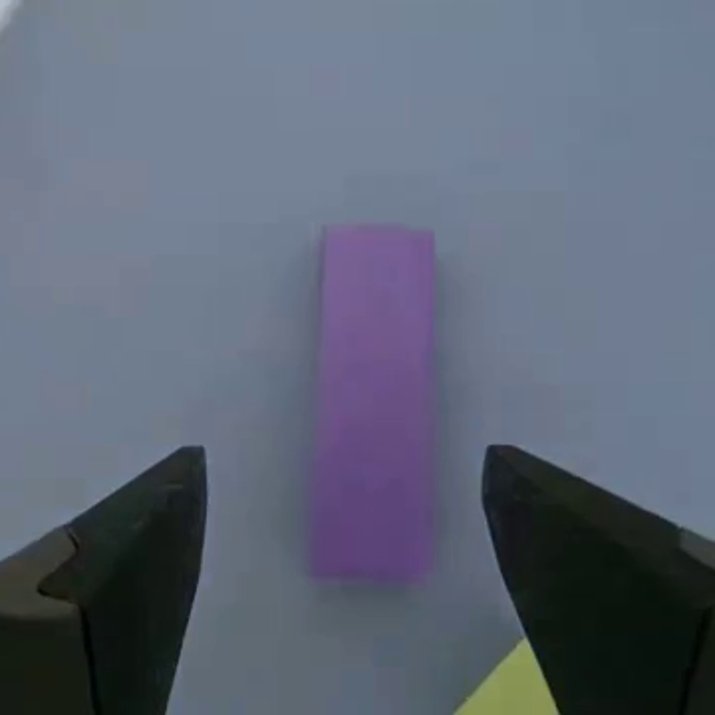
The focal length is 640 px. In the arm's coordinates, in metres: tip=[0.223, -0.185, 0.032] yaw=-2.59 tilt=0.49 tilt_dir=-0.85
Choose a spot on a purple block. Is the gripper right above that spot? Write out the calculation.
Purple block: at (372, 457)
Spot straight below the gripper: (341, 465)
Offset right in the picture ≈ 0.006 m
Offset up in the picture ≈ 0.001 m
Picture right, in the arm's axes = (cos(yaw), sin(yaw)) = (cos(-2.59), sin(-2.59)) = (-0.852, -0.524)
Picture up, in the arm's axes = (-sin(yaw), cos(yaw)) = (0.524, -0.852)
Move = offset right × picture right + offset up × picture up = 0.006 × (-0.852, -0.524) + 0.001 × (0.524, -0.852) = (-0.005, -0.004) m
Goal = tip + move = (0.223, -0.185) + (-0.005, -0.004) = (0.218, -0.189) m
Length of the move = √((-0.005)² + (-0.004)²) = 0.006 m
Lined up (within 0.02 m)? 0.006 < 0.02, so yes
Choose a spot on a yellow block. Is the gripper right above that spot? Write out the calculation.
Yellow block: at (519, 684)
Spot straight below the gripper: (341, 465)
Offset right in the picture ≈ 0.038 m
Offset up in the picture ≈ -0.048 m
Picture right, in the arm's axes = (cos(yaw), sin(yaw)) = (cos(-2.59), sin(-2.59)) = (-0.852, -0.524)
Picture up, in the arm's axes = (-sin(yaw), cos(yaw)) = (0.524, -0.852)
Move = offset right × picture right + offset up × picture up = 0.038 × (-0.852, -0.524) + (-0.048) × (0.524, -0.852) = (-0.058, 0.021) m
Goal = tip + move = (0.223, -0.185) + (-0.058, 0.021) = (0.165, -0.164) m
Length of the move = √((-0.058)² + 0.021²) = 0.062 m
Lined up (within 0.02 m)? 0.062 ≥ 0.02, so no
